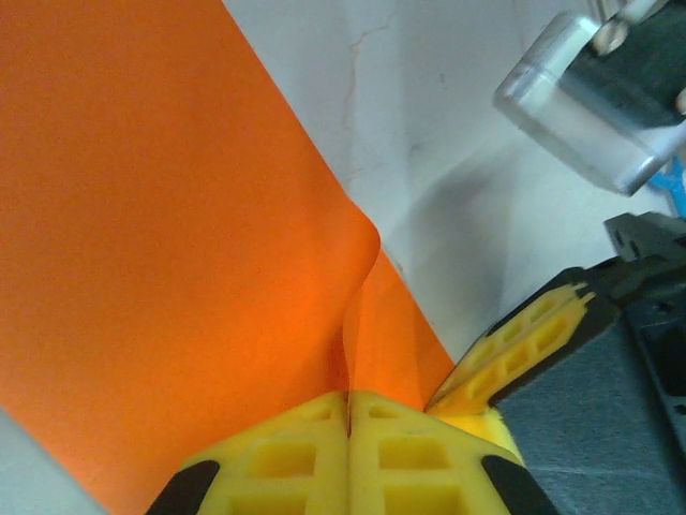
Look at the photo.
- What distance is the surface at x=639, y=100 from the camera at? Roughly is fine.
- 9 centimetres
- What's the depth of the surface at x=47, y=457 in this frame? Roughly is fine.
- 9 centimetres
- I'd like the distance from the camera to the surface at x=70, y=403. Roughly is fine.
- 9 centimetres
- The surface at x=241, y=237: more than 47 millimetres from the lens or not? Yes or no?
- yes
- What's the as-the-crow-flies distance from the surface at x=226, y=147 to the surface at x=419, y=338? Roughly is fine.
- 9 centimetres
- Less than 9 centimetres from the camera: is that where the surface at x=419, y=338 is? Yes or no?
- no
